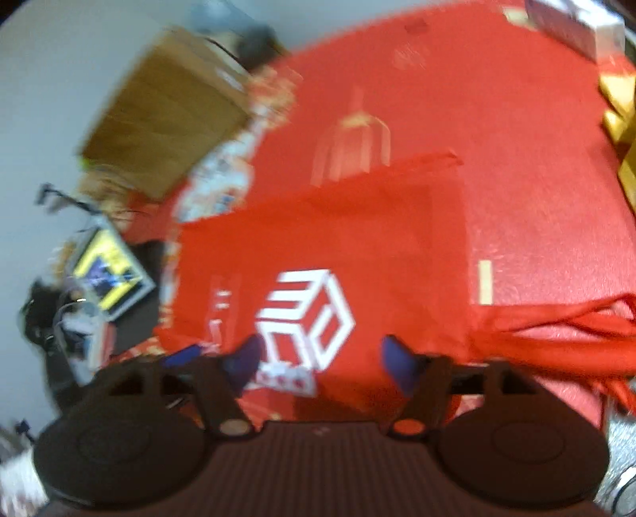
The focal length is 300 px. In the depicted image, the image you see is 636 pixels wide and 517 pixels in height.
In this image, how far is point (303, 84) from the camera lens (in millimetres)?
433

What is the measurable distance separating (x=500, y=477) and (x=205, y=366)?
0.261ft

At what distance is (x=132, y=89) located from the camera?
34.7 cm

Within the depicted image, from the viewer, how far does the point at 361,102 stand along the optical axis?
33.9cm

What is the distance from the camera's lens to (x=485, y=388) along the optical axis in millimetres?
62

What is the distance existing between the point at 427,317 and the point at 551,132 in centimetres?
21.9

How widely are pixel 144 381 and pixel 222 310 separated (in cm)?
28.5

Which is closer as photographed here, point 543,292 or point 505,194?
point 543,292

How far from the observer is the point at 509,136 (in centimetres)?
21.8

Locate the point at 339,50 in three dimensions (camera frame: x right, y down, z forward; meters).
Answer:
(0.031, -0.399, 0.419)

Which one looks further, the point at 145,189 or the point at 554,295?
the point at 145,189

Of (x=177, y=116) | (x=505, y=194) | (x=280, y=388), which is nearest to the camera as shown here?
(x=505, y=194)

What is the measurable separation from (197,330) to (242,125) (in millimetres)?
374

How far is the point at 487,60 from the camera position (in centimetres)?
25.2

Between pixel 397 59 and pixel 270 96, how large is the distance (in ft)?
0.837

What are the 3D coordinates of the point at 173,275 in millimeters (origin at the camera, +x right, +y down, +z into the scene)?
(-247, 4, 444)

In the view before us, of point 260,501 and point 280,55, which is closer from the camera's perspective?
point 260,501

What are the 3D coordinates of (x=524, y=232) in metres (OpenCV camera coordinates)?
(0.160, -0.033, 0.193)

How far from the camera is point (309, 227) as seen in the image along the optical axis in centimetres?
29.7

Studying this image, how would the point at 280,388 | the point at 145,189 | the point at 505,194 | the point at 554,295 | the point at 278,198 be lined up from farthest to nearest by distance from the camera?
the point at 145,189, the point at 278,198, the point at 280,388, the point at 505,194, the point at 554,295

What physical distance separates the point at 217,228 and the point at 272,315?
16.2 centimetres

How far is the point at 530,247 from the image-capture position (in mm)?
187

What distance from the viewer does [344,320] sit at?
0.252 m
